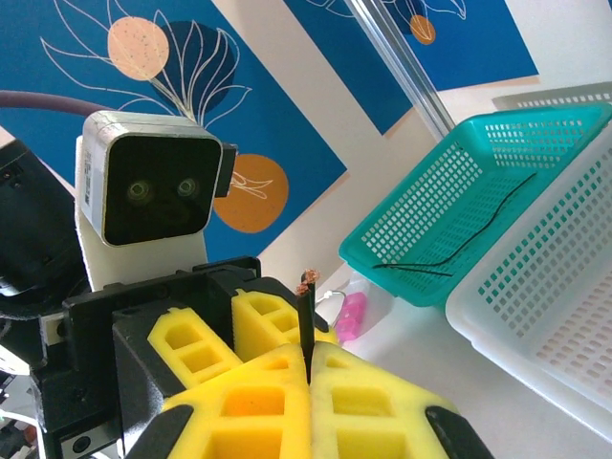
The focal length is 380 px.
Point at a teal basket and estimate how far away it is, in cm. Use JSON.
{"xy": [474, 184], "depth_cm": 67.7}
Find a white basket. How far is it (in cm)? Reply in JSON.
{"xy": [532, 306], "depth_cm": 41.0}
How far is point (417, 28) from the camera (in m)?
0.703
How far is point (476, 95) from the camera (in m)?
0.715
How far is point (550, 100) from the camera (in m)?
0.590
